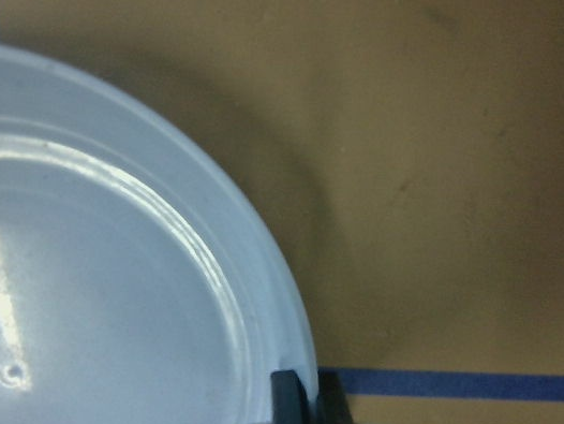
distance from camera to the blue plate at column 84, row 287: 15.6 cm
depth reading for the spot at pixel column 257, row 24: 13.9 cm
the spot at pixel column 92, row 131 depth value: 14.1 cm
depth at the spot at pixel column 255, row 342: 15.9 cm
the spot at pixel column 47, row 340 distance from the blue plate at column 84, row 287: 2.3 cm
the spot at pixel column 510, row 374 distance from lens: 16.4 cm
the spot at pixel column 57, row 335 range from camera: 16.0 cm
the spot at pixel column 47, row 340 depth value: 16.0 cm
